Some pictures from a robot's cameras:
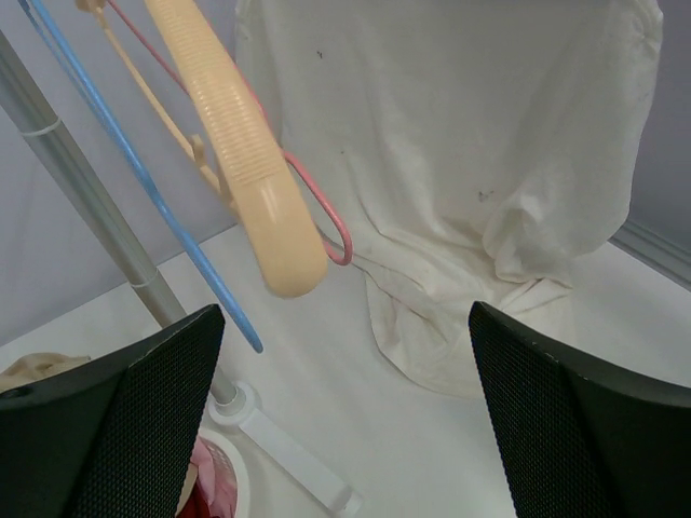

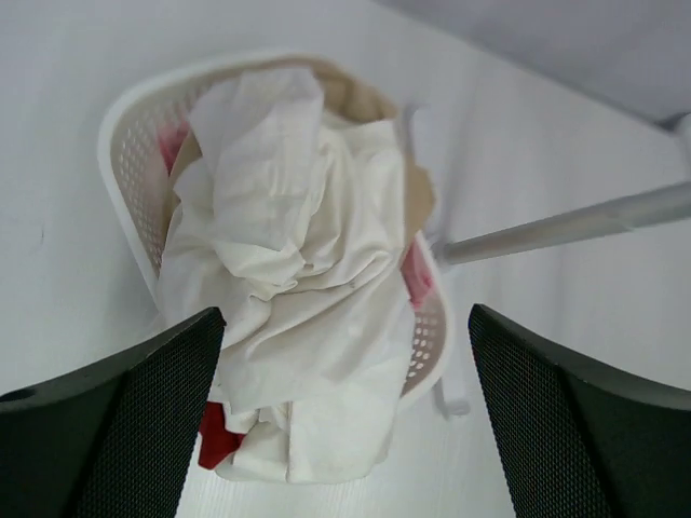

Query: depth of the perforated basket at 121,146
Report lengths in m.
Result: 0.360
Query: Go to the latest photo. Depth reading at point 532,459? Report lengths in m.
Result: 0.098
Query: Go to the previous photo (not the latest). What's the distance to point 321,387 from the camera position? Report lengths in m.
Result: 0.513
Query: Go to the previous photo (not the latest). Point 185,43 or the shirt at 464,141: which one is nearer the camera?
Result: point 185,43
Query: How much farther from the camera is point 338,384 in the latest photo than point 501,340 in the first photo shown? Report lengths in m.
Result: 0.166
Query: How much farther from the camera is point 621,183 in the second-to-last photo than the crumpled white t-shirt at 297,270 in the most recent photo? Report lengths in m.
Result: 0.123
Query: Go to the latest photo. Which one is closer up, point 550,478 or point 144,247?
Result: point 550,478
